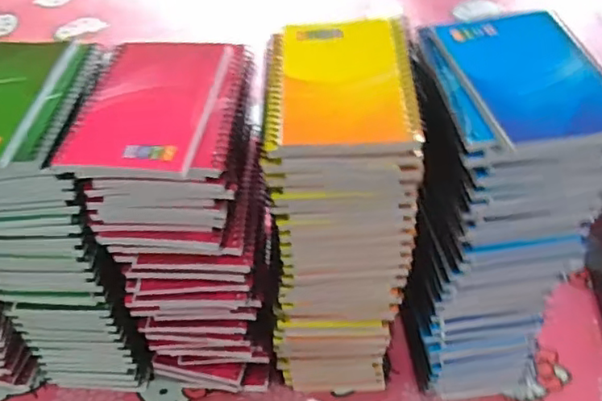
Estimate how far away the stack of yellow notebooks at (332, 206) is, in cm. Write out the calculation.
Opposite edges: (341, 21), (341, 394)
Real size ≈ 29.9 cm
Size in the image = 394 - 21 = 373 px
Focal length ≈ 610 px
Depth = focal length × real size / size in the image = 610 × 29.9 / 373 = 48.9 cm
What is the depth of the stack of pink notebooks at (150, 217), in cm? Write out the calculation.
Opposite edges: (143, 42), (182, 384)
Real size ≈ 27.8 cm
Size in the image = √((182 - 143)² + (384 - 42)²) = 344 px
Depth = focal length × real size / size in the image = 610 × 27.8 / 344 = 49.3 cm
